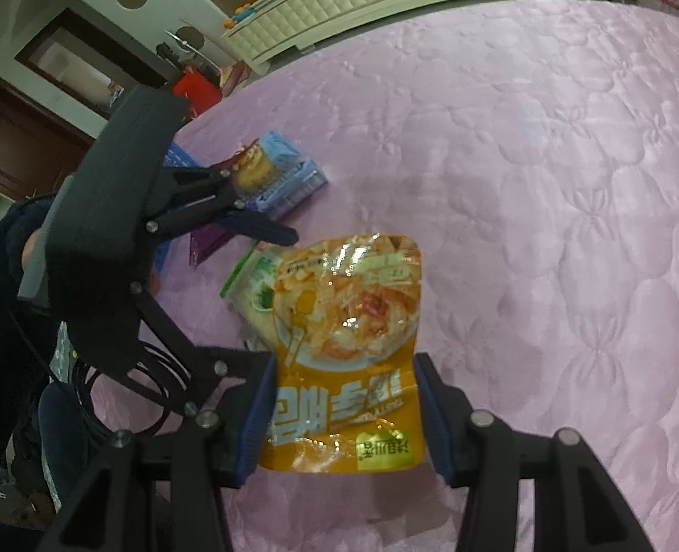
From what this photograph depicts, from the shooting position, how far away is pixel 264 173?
251 mm

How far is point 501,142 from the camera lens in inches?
6.62

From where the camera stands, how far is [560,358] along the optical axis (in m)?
0.115

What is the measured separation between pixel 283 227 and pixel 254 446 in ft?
0.512

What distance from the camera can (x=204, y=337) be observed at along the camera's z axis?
0.823ft

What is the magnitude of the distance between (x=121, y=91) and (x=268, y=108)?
5.024 m

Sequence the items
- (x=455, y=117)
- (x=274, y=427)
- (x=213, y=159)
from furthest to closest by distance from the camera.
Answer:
(x=213, y=159)
(x=455, y=117)
(x=274, y=427)

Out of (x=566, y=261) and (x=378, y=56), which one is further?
(x=378, y=56)

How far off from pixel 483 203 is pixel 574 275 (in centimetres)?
6.7

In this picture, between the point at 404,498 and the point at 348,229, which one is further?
the point at 348,229

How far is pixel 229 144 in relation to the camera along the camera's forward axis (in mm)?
360

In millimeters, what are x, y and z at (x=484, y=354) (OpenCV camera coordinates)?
(71, 38, 137)

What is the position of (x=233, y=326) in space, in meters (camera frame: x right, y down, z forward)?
(-0.084, 0.040, 0.234)

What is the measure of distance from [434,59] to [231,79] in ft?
6.499

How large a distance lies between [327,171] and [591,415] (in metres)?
0.240

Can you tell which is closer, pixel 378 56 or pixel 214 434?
pixel 214 434

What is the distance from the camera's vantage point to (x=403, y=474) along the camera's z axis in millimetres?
134

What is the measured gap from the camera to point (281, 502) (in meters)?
0.162

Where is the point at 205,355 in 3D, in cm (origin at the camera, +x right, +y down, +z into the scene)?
(-6.8, 4.0, 14.5)

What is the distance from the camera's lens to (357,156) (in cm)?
22.7

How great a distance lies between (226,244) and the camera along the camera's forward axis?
0.907 ft

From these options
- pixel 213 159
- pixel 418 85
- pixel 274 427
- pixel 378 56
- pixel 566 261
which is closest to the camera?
pixel 274 427

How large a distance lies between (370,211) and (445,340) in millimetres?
98
